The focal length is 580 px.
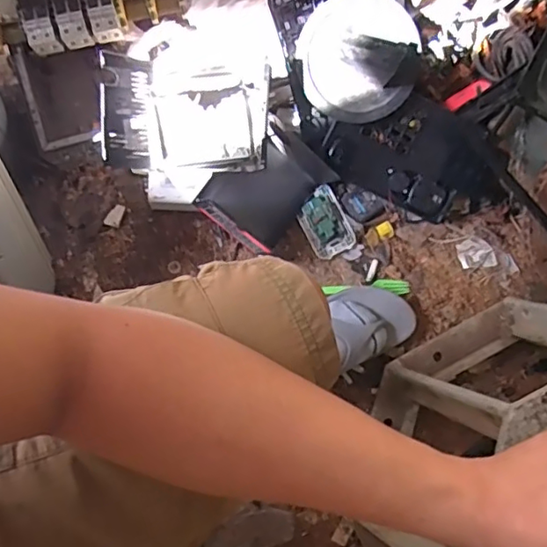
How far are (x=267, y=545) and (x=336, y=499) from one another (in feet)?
1.868

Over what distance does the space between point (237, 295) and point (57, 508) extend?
170 mm

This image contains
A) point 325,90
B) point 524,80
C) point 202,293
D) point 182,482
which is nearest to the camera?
point 182,482

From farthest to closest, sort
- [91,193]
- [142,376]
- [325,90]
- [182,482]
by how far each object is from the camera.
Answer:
[91,193] → [325,90] → [182,482] → [142,376]

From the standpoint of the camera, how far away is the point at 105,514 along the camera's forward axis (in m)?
0.354

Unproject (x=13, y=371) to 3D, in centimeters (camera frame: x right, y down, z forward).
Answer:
(-11.3, 4.3, 25.0)

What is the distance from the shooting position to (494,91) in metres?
0.742

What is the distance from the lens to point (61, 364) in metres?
0.267

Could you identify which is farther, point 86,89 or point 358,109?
point 86,89

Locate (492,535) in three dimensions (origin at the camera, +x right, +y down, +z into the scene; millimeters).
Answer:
(105, 125, 275)

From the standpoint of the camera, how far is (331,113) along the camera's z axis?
0.804 m

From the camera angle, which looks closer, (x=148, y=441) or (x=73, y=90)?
(x=148, y=441)

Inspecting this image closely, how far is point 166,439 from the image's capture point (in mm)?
291

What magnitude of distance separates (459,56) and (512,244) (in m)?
0.291

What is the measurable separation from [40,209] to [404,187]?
0.550 m

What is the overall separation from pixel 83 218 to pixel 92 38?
26.0cm

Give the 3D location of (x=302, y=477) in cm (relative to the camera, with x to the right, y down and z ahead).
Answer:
(1.4, 10.3, 29.0)

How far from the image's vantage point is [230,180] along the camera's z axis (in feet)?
2.748

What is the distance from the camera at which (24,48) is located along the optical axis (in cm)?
88.1

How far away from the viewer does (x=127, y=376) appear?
0.917 feet

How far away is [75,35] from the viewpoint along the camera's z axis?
2.566ft

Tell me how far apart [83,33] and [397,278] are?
0.564m

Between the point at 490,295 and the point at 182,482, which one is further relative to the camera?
the point at 490,295
